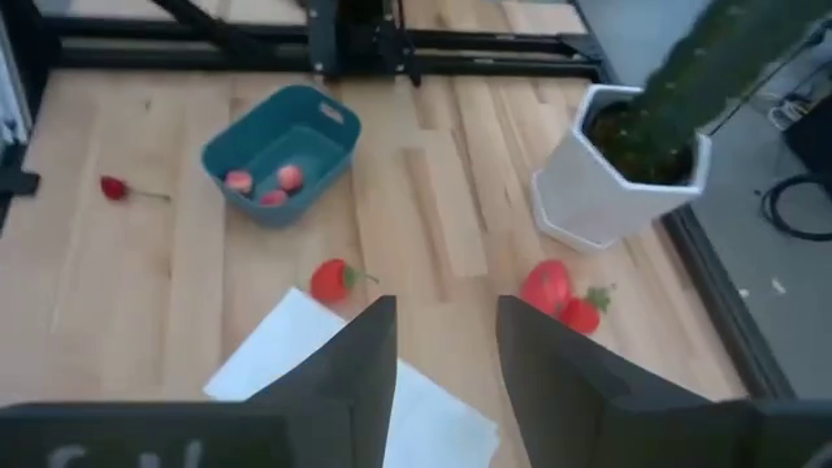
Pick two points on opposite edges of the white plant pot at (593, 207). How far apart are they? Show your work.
True size ≈ 12.3 cm
Edges: (562, 141), (671, 210)
Apparent size = √((671 − 562)² + (210 − 141)²) = 129 px
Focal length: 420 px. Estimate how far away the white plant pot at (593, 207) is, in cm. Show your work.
Depth = focal length × true size / apparent size = 420 × 12.3 / 129 = 40.0 cm
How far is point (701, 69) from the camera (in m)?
0.33
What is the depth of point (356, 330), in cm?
8.3
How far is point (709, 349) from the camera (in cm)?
46.4
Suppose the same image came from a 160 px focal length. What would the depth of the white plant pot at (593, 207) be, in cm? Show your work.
Depth = focal length × true size / apparent size = 160 × 12.3 / 129 = 15.3 cm
